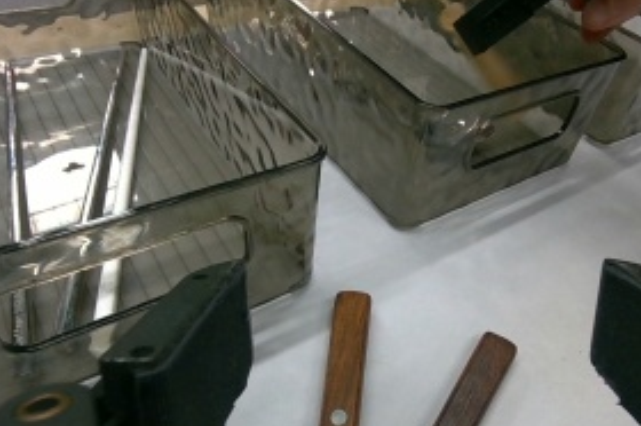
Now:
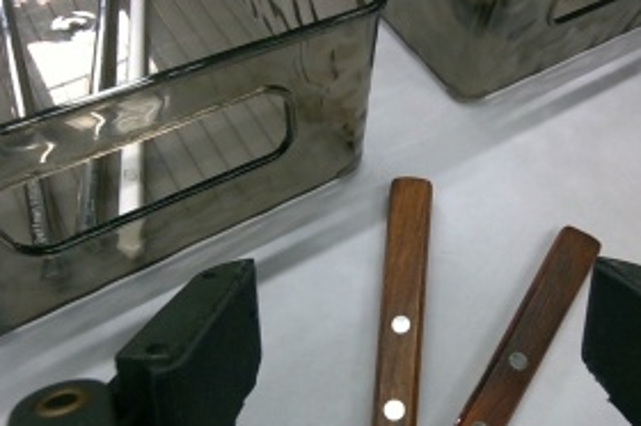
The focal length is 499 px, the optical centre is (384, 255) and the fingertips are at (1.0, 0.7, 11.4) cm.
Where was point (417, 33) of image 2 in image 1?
[363, 174]
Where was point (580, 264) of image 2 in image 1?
[498, 365]
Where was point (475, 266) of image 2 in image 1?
[407, 368]
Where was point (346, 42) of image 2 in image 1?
[297, 183]
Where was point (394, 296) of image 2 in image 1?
[334, 393]
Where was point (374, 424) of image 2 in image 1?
out of view
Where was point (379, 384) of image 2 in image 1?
out of view
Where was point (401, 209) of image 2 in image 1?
[343, 317]
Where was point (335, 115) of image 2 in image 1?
[289, 238]
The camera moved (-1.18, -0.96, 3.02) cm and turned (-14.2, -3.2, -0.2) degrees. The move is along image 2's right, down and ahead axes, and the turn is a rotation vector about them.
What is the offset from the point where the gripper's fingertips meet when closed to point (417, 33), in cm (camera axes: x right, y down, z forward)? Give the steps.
In image 1: (363, 174)
Lens distortion: small
Without the rotation = (363, 174) rotated by (14.2, 3.2, 0.2) degrees = (391, 39)
Disparity in x = 391 - 417 = -26 px
Pixels from centre = 391 - 384 = 7 px
Depth = (focal length × move right - pixels from centre × move ahead) / disparity = (499 × (-1.18) - 7 × 3.02) / (-26) = (-588.82 - 21.14) / (-26) = -609.96 / (-26) = 23.5 cm
Right of the camera = (x - centre x) × depth / focal length = (417 - 384) × 23.5 / 499 = 1.6 cm
Down from the camera = (y - centre y) × depth / focal length = (33 - 255) × 23.5 / 499 = -10.5 cm
Offset = (right, down, depth) - fingertips = (1.6, -10.5, 23.5) - (1.0, 0.7, 11.4) = (0.6, -11.2, 12.1) cm
Would the fingertips close on that exact spot? no
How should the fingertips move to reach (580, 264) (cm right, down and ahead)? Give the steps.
In image 1: (498, 365)
Lens distortion: small
Without the rotation = (498, 365) rotated by (14.2, 3.2, 0.2) degrees = (525, 241)
Disparity in x = 525 - 580 = -55 px
Pixels from centre = 525 - 384 = 141 px
Depth = (focal length × move right - pixels from centre × move ahead) / disparity = (499 × (-1.18) - 141 × 3.02) / (-55) = (-588.82 - 425.82) / (-55) = -1014.64 / (-55) = 18.4 cm
Right of the camera = (x - centre x) × depth / focal length = (580 - 384) × 18.4 / 499 = 7.2 cm
Down from the camera = (y - centre y) × depth / focal length = (264 - 255) × 18.4 / 499 = 0.3 cm
Offset = (right, down, depth) - fingertips = (7.2, 0.3, 18.4) - (1.0, 0.7, 11.4) = (6.2, -0.4, 7.0) cm
Would the fingertips close on that exact spot? no
